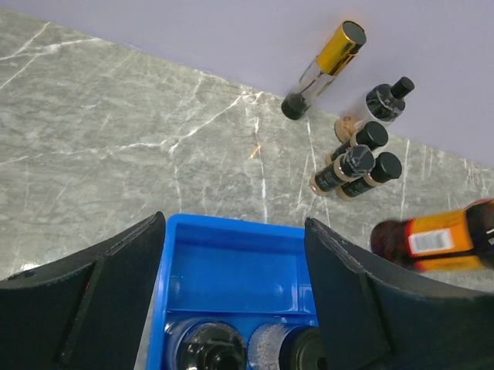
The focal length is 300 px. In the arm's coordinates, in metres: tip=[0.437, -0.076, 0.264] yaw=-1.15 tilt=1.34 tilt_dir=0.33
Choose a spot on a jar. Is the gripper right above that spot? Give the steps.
Jar: at (436, 239)
Going straight down, the gripper lands at: (166, 283)
Error right in the picture ~ 0.219 m
Error up in the picture ~ 0.030 m
Picture right, in the arm's axes = (cos(yaw), sin(yaw)) = (cos(-1.15), sin(-1.15)) = (0.408, -0.913)
Picture up, in the arm's axes = (-sin(yaw), cos(yaw)) = (0.913, 0.408)
Move = error right * picture right + error up * picture up = 0.219 * (0.408, -0.913) + 0.030 * (0.913, 0.408) = (0.117, -0.188) m
Goal = tip + move = (0.437, -0.076) + (0.117, -0.188) = (0.554, -0.264) m
Distance to move = sqrt(0.117**2 + (-0.188)**2) = 0.221 m
Lined up (within 0.02 m)? 0.221 >= 0.02, so no
